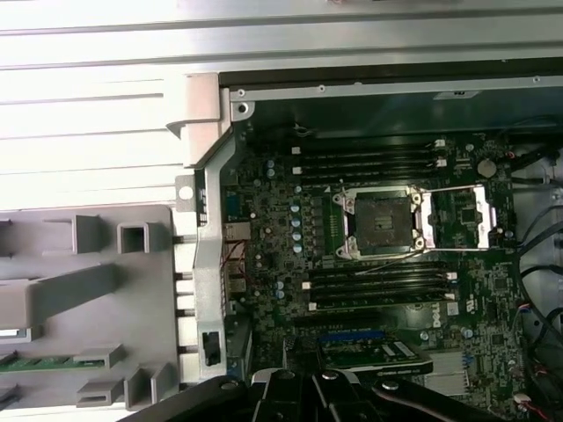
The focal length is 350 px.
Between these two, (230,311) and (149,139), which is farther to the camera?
(149,139)

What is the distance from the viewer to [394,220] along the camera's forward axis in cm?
36.2

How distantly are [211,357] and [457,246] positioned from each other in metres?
0.282

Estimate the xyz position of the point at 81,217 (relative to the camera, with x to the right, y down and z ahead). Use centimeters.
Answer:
(-19.6, 0.3, 34.2)

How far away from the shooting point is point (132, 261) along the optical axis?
373mm

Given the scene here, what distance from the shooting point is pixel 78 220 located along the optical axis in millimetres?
339

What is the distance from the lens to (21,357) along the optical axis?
0.365 metres

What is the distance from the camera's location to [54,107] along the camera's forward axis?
0.381 meters

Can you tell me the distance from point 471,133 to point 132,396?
1.430 ft

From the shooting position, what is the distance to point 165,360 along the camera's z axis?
0.370 metres

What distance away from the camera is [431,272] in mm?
359

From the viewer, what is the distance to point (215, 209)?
226 mm

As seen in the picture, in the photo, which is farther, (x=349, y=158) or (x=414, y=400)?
(x=349, y=158)

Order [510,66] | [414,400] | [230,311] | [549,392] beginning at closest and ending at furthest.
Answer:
1. [414,400]
2. [510,66]
3. [230,311]
4. [549,392]

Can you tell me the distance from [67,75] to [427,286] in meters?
0.449

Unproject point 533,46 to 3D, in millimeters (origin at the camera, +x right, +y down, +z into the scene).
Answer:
(291, -193, 395)

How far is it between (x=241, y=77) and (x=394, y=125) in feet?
0.595

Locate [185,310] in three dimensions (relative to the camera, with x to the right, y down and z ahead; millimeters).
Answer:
(-103, 104, 378)

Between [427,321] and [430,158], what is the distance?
0.557 feet

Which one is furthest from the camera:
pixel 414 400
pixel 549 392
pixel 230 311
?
pixel 549 392

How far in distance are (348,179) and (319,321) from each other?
0.488 ft

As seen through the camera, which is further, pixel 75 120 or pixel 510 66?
pixel 75 120

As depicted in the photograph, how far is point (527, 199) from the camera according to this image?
0.384 metres
